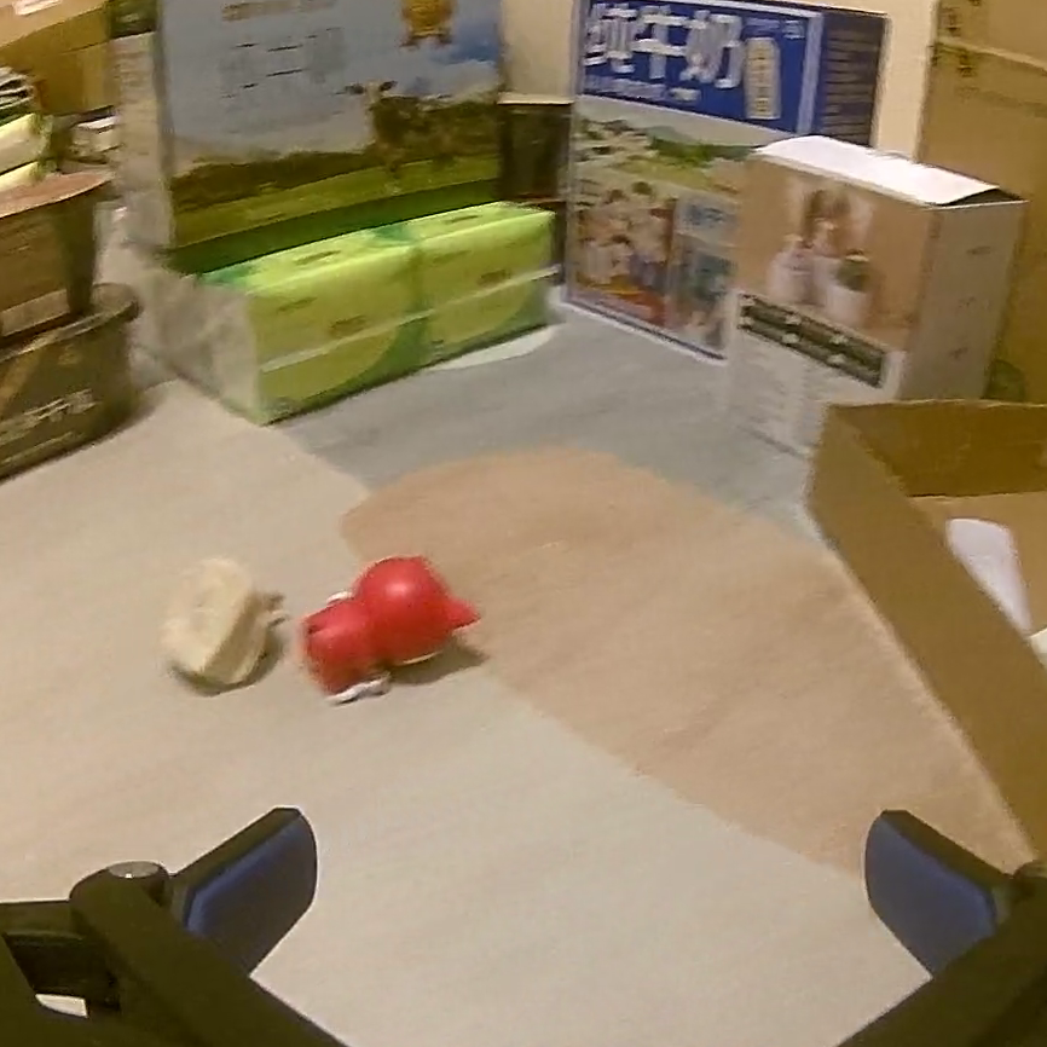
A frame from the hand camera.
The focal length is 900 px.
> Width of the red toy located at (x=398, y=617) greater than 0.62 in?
Yes
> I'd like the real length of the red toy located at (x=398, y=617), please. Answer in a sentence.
In real life, the red toy located at (x=398, y=617) is about 2.6 in long.
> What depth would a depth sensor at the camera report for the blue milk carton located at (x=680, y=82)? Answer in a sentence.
The blue milk carton located at (x=680, y=82) sits 22.1 in from the camera.
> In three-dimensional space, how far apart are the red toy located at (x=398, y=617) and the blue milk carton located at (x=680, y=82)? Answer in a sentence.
Going straight from the red toy located at (x=398, y=617) to the blue milk carton located at (x=680, y=82) covers 17.6 in.
